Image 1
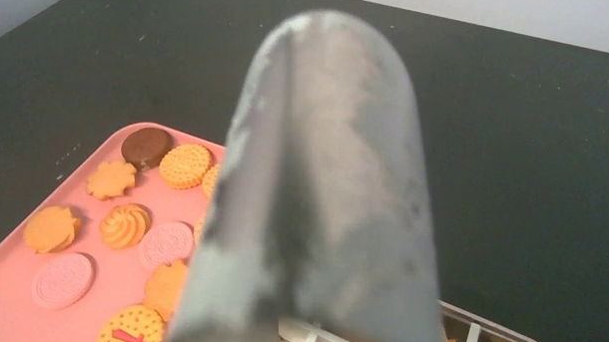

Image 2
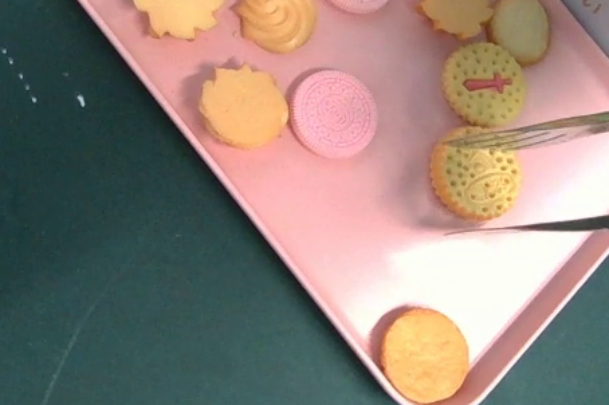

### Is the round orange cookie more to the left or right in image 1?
Left

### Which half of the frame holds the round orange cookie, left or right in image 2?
Right

